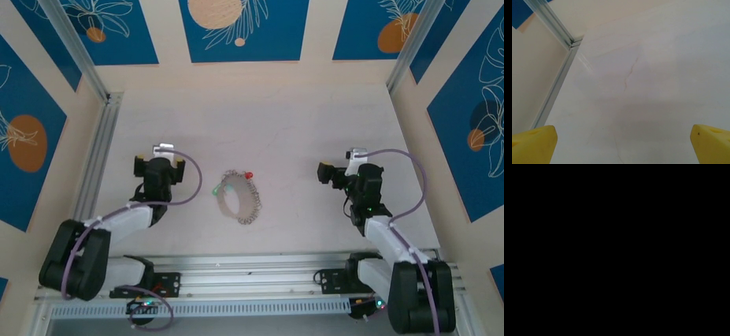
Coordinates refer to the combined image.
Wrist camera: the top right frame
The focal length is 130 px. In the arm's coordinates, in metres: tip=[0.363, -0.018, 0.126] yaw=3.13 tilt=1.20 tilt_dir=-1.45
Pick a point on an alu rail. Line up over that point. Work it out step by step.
Alu rail: pixel (556, 82)
Where the gripper would land: (652, 163)
Gap right in the picture ≈ -0.260 m
Gap up in the picture ≈ 0.235 m
Picture right, in the arm's axes = (cos(yaw), sin(yaw)) = (cos(3.13), sin(3.13)) = (-1.000, 0.012)
Picture up, in the arm's axes = (-sin(yaw), cos(yaw)) = (-0.012, -1.000)
Move = gap right · picture right + gap up · picture up = -0.260 · (-1.000, 0.012) + 0.235 · (-0.012, -1.000) = (0.257, -0.238) m
Target = tip + move = (0.363, -0.018) + (0.257, -0.238) = (0.620, -0.256) m
Distance to move = √(0.257² + (-0.238)²) = 0.350 m
Already lined up (within 0.02 m)? 0.350 ≥ 0.02, so no
